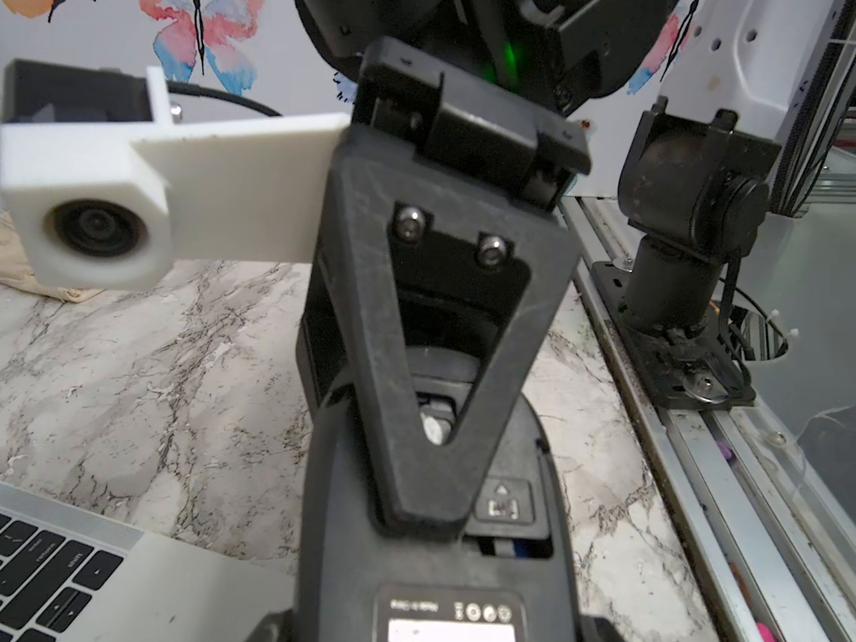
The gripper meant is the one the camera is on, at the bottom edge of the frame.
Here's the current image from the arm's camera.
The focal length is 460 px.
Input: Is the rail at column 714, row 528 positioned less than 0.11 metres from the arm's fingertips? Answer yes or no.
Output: No
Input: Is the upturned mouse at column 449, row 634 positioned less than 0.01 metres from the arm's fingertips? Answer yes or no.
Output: No
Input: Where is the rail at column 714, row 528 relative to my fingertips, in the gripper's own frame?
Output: Right 0.161 metres, then down 0.102 metres, then forward 0.136 metres
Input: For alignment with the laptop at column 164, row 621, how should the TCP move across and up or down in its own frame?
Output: Left 0.119 metres, then down 0.097 metres
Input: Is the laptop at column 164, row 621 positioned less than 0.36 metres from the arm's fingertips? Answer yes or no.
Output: Yes
